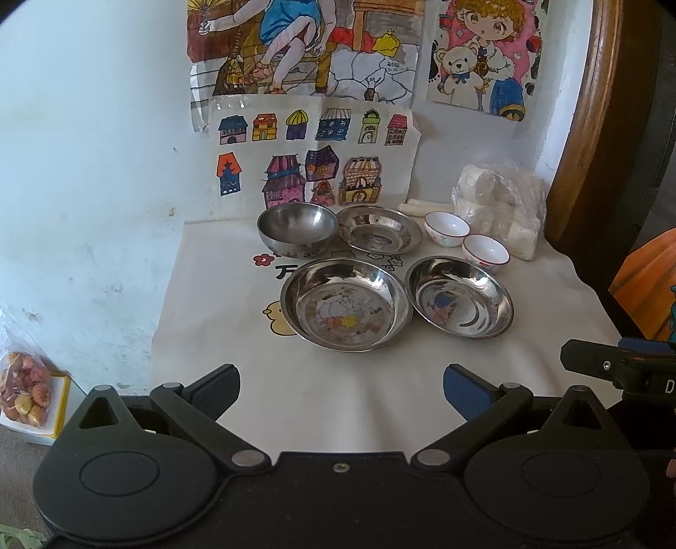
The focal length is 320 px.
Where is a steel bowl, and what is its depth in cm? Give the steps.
Pixel: (297, 227)
Opposite edges: (258, 228), (338, 232)
Apparent size = sqrt((338 - 258)^2 + (232 - 228)^2) = 80 px
Actual size ≈ 12.8 cm
Depth = focal length * actual size / apparent size = 320 * 12.8 / 80 = 51.2 cm
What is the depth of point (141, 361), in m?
0.80
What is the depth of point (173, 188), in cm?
50.6
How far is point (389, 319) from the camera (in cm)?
42.2
